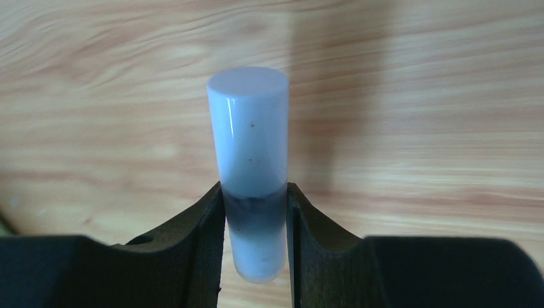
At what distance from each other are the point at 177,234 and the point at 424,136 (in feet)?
0.438

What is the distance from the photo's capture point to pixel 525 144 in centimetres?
13.5

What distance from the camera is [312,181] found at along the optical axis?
7.32 inches

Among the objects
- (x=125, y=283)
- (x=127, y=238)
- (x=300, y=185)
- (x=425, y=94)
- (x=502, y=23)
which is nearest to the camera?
(x=125, y=283)

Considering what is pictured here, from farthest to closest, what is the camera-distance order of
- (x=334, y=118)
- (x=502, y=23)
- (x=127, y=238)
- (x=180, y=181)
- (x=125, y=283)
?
(x=127, y=238) > (x=180, y=181) > (x=334, y=118) > (x=502, y=23) > (x=125, y=283)

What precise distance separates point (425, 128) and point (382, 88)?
32 millimetres

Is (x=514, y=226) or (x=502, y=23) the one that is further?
(x=514, y=226)

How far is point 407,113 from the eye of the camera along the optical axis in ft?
0.472

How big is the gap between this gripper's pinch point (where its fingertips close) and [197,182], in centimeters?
8.8

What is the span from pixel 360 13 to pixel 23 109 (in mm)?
279

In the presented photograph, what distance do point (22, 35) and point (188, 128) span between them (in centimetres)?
13.4

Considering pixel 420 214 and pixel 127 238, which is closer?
pixel 420 214

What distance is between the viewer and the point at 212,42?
6.09 inches

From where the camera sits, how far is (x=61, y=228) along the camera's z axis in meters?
0.340

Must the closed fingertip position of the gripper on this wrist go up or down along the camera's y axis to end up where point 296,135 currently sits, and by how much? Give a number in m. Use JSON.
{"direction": "up", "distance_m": 0.030}

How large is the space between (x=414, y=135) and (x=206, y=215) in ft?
0.386

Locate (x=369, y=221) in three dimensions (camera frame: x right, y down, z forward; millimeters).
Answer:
(69, 47, 189)

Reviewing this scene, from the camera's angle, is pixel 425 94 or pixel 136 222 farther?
pixel 136 222

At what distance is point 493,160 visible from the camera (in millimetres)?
144

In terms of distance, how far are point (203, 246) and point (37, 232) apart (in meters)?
0.394

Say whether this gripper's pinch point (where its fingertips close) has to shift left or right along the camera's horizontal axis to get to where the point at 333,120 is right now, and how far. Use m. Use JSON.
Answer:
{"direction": "right", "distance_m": 0.043}

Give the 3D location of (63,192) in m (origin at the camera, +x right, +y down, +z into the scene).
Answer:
(-0.219, 0.042, 0.291)

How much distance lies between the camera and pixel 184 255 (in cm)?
7.0

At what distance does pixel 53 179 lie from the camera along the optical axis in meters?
0.284

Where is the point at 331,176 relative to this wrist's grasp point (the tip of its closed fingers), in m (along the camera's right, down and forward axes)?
(0.046, -0.004, 0.030)

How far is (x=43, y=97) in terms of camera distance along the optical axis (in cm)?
22.1

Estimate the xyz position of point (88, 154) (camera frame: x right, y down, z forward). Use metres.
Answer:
(-0.161, 0.002, 0.244)
